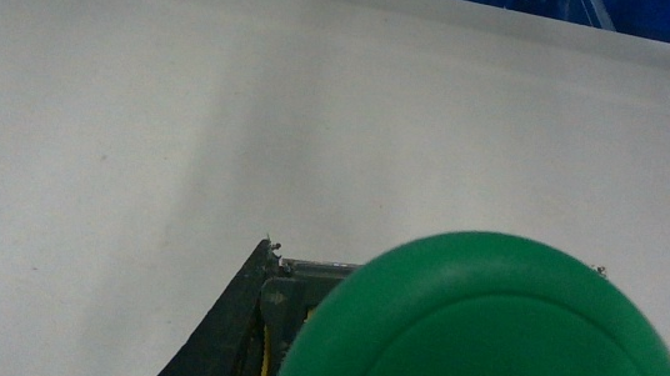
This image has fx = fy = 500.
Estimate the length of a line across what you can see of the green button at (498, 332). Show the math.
Real span ≈ 4.6 cm
Opposite edges: (299, 332), (656, 332)
Span in the image = 656 − 299 = 357 px
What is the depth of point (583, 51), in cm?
40.1
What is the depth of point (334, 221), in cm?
27.5
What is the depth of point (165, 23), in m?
0.353
